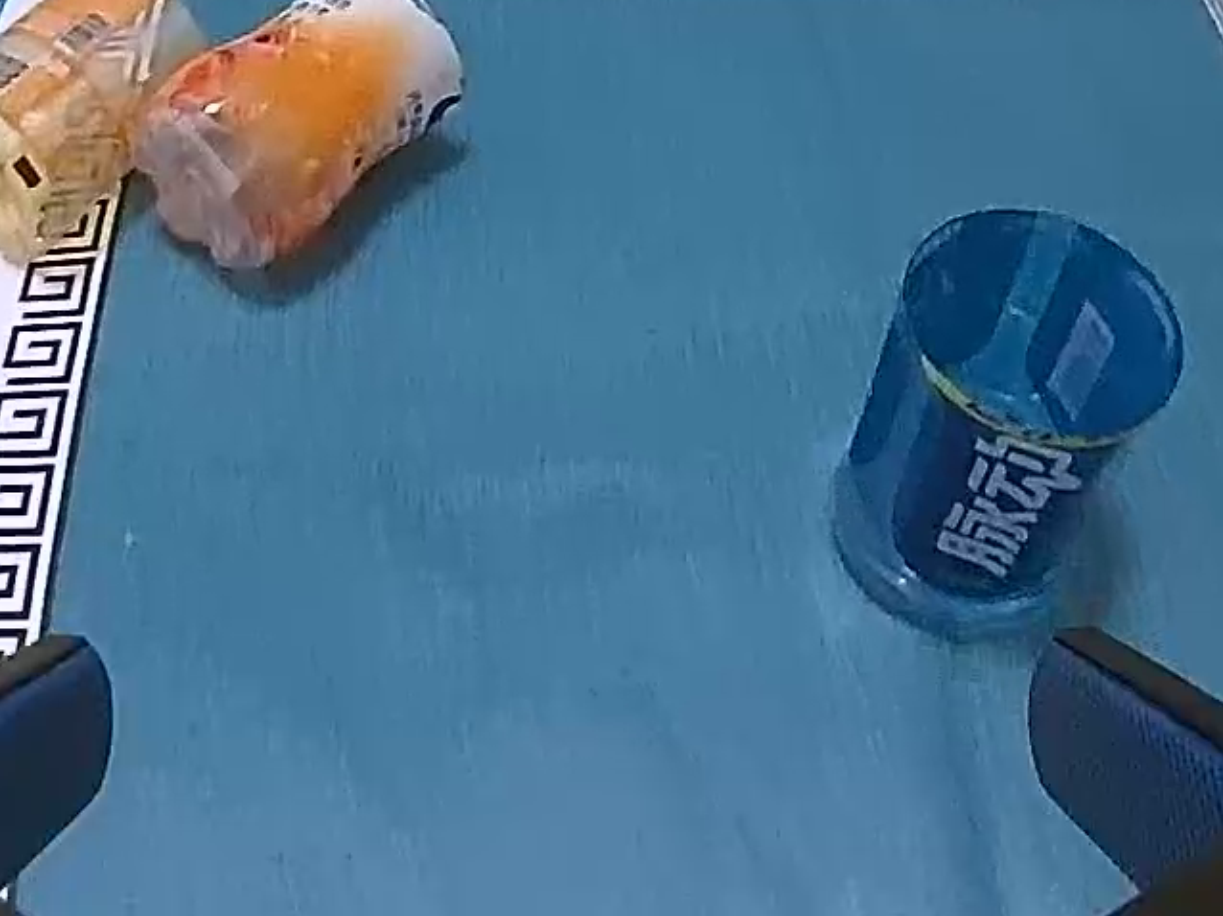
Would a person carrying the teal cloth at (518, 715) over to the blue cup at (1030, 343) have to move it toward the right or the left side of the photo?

right

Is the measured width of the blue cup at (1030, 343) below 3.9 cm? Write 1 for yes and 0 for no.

0

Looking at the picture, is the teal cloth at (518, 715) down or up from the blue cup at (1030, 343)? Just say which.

down

